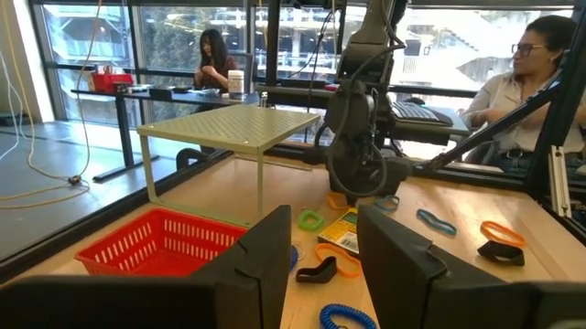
**Question:** Looking at this photo, is the spot at x=520, y=227 or the spot at x=298, y=58 farther from where the picture was taken?
**Answer:** the spot at x=298, y=58

**Question:** Answer this for the image: the spot at x=192, y=99 closer to the camera than the spot at x=261, y=46? Return a boolean.
**Answer:** true

**Question:** Roughly how far is the spot at x=298, y=58 from the spot at x=58, y=233 in the actual scene? Give it in centimeters.
**Answer:** 288 cm

**Question:** Given the spot at x=87, y=195 and the spot at x=58, y=233, return the one farther from the camera.
**Answer:** the spot at x=87, y=195

**Question:** Tell me the distance between the camera and the spot at x=221, y=57. Give it in centimeters.
**Answer:** 220 cm

**Question:** What's the 3D distance the spot at x=261, y=46 to the spot at x=221, y=57? Give it in centimeters.
**Answer:** 105 cm

